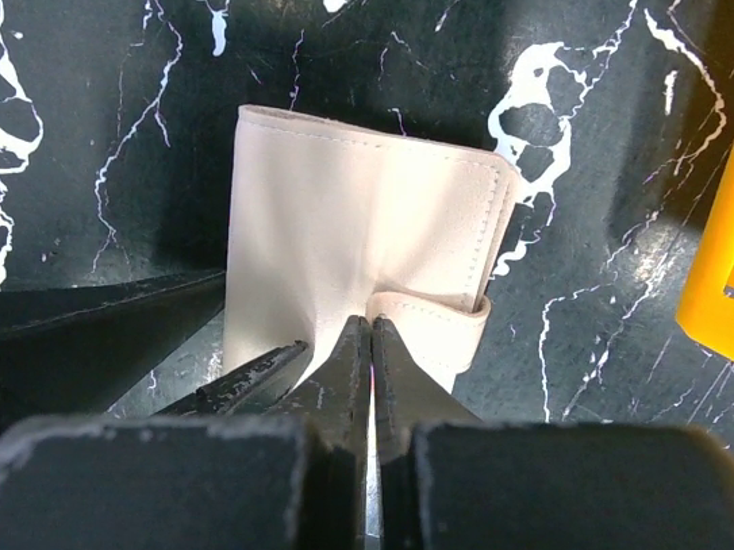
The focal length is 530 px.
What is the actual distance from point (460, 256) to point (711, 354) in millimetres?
94

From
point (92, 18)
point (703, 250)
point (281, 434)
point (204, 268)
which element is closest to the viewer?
point (281, 434)

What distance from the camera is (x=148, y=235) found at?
0.17 m

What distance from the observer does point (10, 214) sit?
0.18 metres

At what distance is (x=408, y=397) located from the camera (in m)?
0.09

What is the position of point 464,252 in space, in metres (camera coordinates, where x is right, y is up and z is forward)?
(0.027, 0.006, 0.146)

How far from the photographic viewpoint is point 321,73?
0.14 m

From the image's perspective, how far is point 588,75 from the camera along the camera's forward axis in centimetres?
13.6

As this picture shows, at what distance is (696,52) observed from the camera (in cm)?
13.0

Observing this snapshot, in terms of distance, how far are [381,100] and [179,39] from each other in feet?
0.19

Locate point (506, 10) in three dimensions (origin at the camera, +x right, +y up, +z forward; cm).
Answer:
(3.5, 6.7, 13.1)

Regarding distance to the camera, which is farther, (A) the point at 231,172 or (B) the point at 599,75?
(A) the point at 231,172

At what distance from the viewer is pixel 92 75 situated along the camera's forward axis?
0.15 meters

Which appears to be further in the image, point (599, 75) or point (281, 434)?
point (599, 75)

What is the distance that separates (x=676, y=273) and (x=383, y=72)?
106 millimetres

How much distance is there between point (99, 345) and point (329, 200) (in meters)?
0.07

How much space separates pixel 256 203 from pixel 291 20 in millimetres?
50

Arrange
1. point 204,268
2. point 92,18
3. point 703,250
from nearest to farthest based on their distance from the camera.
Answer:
point 703,250, point 92,18, point 204,268

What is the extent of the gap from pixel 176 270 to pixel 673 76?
159 mm

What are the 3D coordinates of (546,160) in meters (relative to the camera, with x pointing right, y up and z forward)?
(0.051, 0.032, 0.147)

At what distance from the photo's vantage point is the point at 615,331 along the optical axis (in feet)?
0.55

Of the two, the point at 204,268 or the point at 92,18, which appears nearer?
the point at 92,18

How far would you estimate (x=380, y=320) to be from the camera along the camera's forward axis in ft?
0.46
